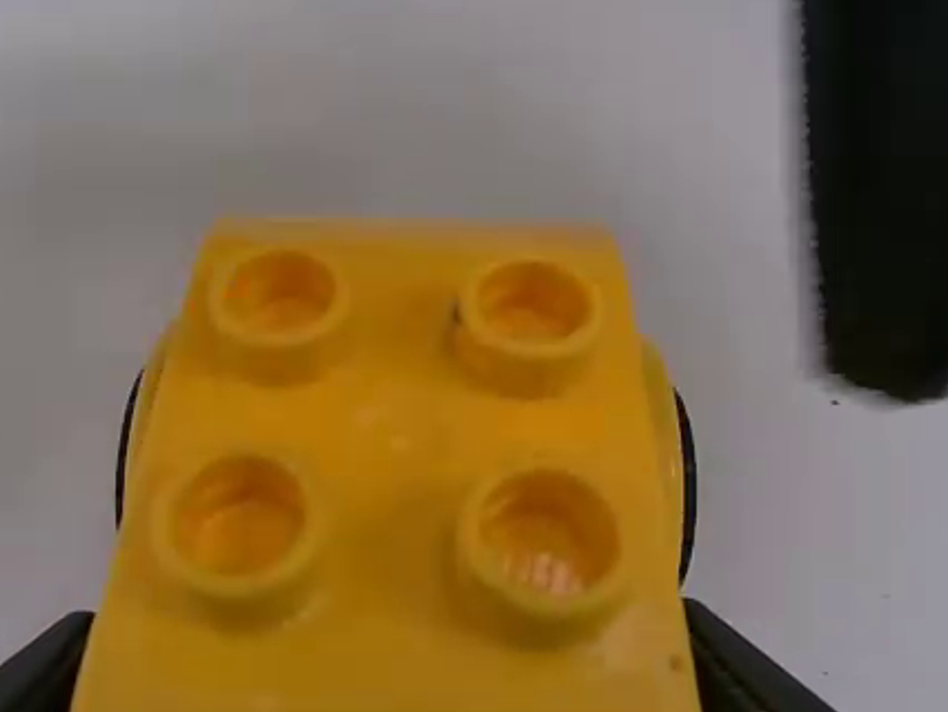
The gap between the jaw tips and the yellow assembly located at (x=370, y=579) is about 3 cm.
